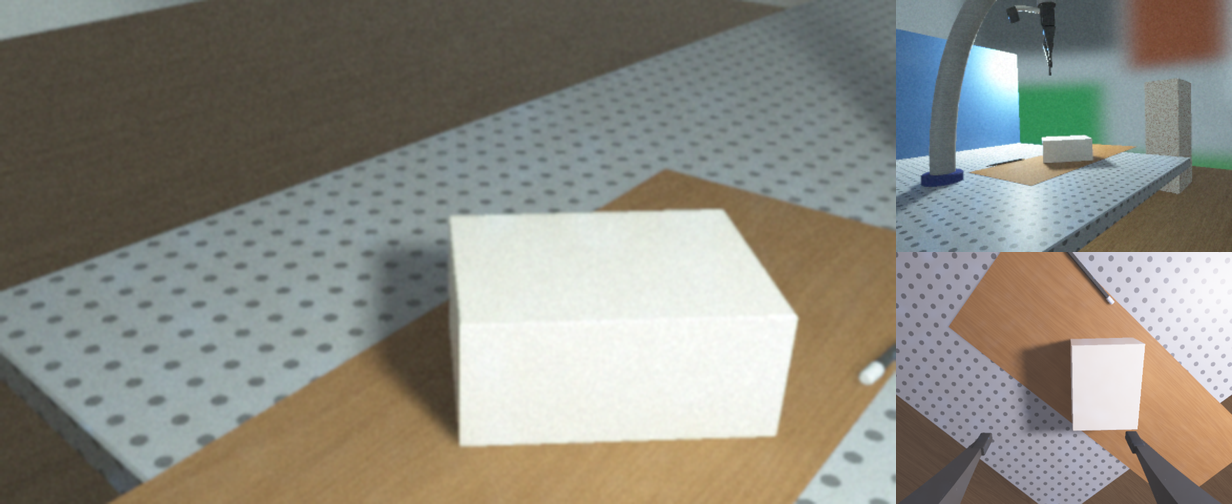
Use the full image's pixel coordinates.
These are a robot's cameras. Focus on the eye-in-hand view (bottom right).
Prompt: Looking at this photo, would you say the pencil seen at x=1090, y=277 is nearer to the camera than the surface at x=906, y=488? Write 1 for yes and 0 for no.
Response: 1

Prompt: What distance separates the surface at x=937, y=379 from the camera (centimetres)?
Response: About 45.4 cm

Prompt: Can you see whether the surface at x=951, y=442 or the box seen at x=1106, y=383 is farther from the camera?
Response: The surface at x=951, y=442

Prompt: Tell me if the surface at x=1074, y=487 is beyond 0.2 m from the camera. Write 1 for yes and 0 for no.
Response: 1

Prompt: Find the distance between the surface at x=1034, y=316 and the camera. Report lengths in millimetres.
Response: About 414 mm

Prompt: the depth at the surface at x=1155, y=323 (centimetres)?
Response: About 41.9 cm

